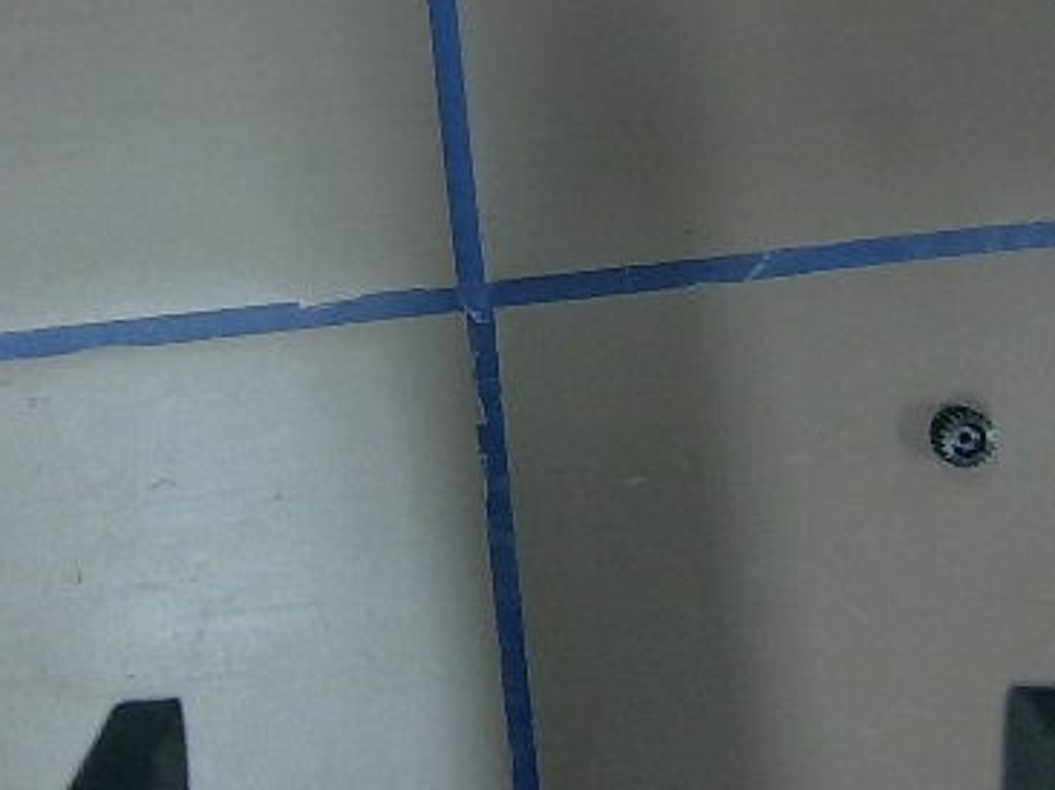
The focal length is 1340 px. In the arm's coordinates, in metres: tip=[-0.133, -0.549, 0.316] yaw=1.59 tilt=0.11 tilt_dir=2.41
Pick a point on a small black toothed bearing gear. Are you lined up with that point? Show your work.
Small black toothed bearing gear: pixel (967, 436)
Spot straight below the gripper: (457, 375)
Error right in the image ~ 0.186 m
Error up in the image ~ -0.029 m
Image right, in the arm's axes = (cos(yaw), sin(yaw)) = (cos(1.59), sin(1.59)) = (-0.019, 1.000)
Image up, in the arm's axes = (-sin(yaw), cos(yaw)) = (-1.000, -0.019)
Move = error right * image right + error up * image up = 0.186 * (-0.019, 1.000) + (-0.029) * (-1.000, -0.019) = (0.025, 0.187) m
New position = tip + move = (-0.133, -0.549) + (0.025, 0.187) = (-0.108, -0.362) m
Distance to move = sqrt(0.025**2 + 0.187**2) = 0.189 m
Lined up (within 0.02 m)? 0.189 >= 0.02, so no
